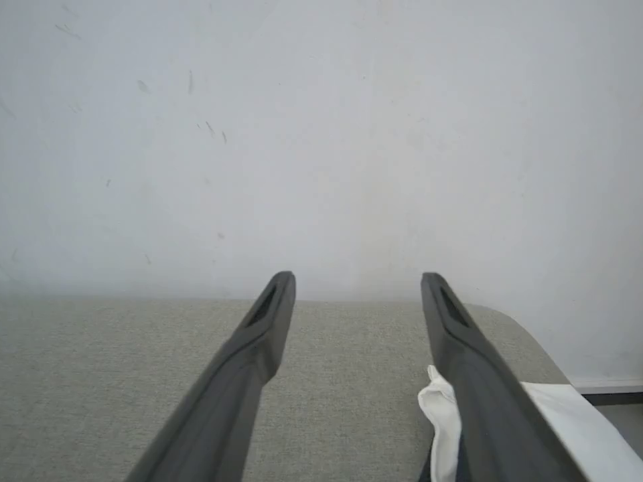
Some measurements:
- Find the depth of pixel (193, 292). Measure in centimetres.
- about 59.4cm
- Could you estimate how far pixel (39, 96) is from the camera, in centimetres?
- about 46.5cm
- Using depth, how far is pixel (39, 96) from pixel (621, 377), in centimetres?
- about 115.0cm
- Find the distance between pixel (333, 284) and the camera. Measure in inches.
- about 22.5in
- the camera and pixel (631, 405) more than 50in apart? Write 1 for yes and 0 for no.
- 0
